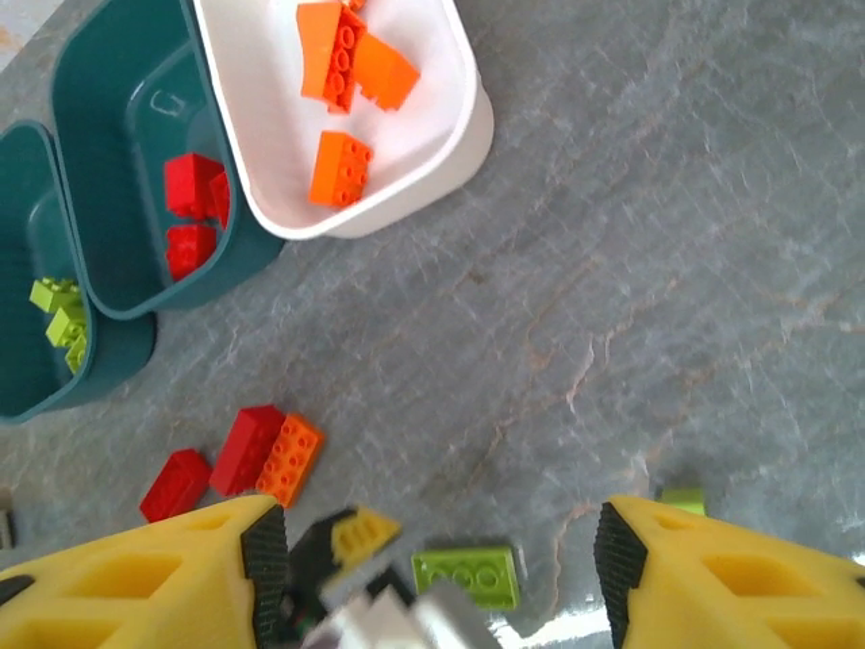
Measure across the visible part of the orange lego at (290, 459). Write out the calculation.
Physical size ≈ 3.3 cm
Endpoints: (271, 451), (312, 470)
Size in pixels = √((312 − 271)² + (470 − 451)²) = 45 px
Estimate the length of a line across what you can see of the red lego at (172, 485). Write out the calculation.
Physical size ≈ 3.6 cm
Endpoints: (158, 477), (196, 501)
Size in pixels = √((196 − 158)² + (501 − 477)²) = 45 px
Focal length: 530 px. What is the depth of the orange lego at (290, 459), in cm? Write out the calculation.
Depth = focal length × physical size ÷ size in pixels = 530 × 3.3 ÷ 45 = 38.9 cm
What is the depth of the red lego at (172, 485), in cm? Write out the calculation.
Depth = focal length × physical size ÷ size in pixels = 530 × 3.6 ÷ 45 = 42.4 cm
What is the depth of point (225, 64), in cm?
35.4
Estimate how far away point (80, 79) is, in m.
0.436
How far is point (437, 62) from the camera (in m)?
0.346
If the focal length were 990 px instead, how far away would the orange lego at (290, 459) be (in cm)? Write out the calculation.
Depth = focal length × physical size ÷ size in pixels = 990 × 3.3 ÷ 45 = 72.6 cm
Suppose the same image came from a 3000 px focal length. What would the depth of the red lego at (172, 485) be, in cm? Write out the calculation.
Depth = focal length × physical size ÷ size in pixels = 3000 × 3.6 ÷ 45 = 240.0 cm
